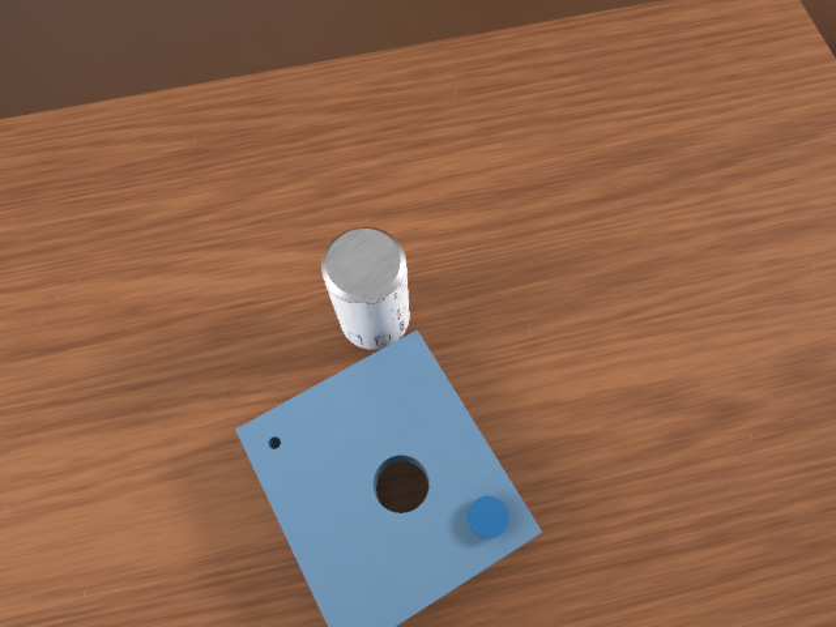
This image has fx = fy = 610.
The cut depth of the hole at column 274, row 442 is 0.5 inches.
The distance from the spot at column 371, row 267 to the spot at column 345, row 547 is 8.6 inches.
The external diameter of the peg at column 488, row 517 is 1.3 inches.
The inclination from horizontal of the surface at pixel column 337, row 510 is 0°.
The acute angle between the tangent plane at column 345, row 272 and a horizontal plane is 0°.
